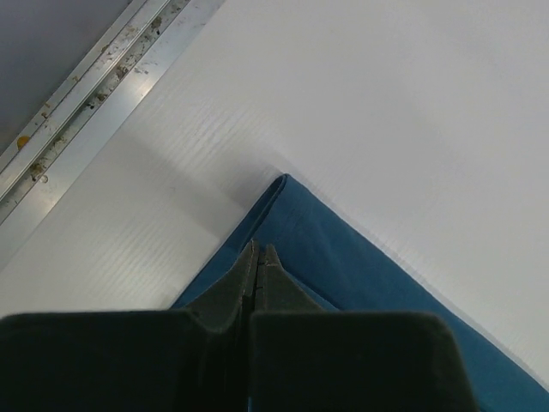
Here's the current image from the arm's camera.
Q: Can you measure pixel x=413, y=33 to pixel x=260, y=263? (Unit: cm) Just the number.
A: 19.9
Q: I want to know how far the blue cloth seen at x=360, y=266 is from the camera. (Unit: cm) Just the number.
A: 22.4
